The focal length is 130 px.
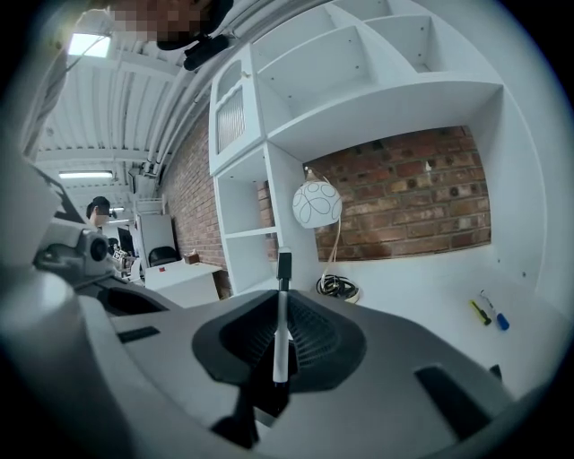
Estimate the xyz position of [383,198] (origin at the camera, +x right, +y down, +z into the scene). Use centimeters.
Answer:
(37.7, -9.6, 44.9)

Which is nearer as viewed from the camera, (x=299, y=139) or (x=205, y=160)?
(x=299, y=139)

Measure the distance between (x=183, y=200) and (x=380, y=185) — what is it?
2.12 m

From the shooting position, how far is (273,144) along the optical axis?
0.38 m

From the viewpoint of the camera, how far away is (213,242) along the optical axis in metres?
1.18

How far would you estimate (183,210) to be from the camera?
1.63 meters

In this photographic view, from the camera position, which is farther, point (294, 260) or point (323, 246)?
point (323, 246)

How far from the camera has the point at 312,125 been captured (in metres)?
0.31

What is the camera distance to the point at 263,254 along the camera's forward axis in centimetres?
64.5

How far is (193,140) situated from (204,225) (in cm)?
112.7

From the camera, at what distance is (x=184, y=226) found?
165.2 cm

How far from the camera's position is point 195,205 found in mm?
1341

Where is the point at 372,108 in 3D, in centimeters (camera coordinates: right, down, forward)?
(21.5, -28.2, 23.7)

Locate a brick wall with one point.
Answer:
(422,189)

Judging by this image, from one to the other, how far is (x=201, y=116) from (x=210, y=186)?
1.04m

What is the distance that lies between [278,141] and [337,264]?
480 millimetres

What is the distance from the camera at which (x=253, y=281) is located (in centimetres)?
57.3

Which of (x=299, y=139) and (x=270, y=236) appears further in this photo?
(x=270, y=236)
